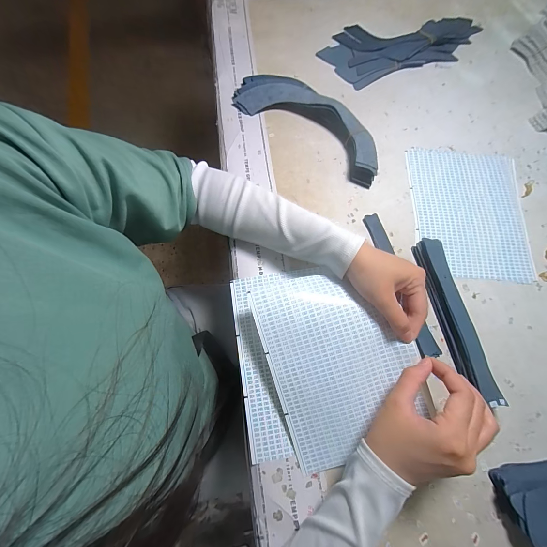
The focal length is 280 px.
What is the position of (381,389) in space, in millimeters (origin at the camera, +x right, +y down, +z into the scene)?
(113, 122, 293)

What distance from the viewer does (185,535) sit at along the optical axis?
863mm

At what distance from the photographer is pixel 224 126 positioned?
17.04 inches

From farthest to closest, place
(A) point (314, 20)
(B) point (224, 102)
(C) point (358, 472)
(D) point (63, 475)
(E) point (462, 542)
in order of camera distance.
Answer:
(A) point (314, 20) → (B) point (224, 102) → (E) point (462, 542) → (C) point (358, 472) → (D) point (63, 475)

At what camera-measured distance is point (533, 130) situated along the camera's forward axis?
452 mm

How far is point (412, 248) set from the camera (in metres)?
0.376

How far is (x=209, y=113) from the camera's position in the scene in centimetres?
175.7

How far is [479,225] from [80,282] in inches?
18.54

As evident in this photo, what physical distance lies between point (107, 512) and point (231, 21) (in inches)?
26.37

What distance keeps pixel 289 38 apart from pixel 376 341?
533 mm

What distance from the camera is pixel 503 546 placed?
0.277 meters

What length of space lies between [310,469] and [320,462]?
0.53 inches

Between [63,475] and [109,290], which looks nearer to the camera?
[63,475]

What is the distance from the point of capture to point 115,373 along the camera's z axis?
0.189 metres

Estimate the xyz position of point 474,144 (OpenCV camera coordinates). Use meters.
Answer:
(0.316, -0.203, 0.440)

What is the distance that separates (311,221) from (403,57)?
1.276 feet

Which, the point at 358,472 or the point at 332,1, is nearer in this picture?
the point at 358,472

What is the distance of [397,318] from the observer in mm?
273

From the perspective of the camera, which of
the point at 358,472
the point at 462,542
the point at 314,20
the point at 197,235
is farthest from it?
the point at 197,235

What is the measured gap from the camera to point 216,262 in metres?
1.300

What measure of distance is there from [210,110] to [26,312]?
74.86 inches

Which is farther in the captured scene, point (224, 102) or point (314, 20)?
point (314, 20)

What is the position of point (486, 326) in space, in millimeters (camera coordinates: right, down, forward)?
(267, 67, 351)
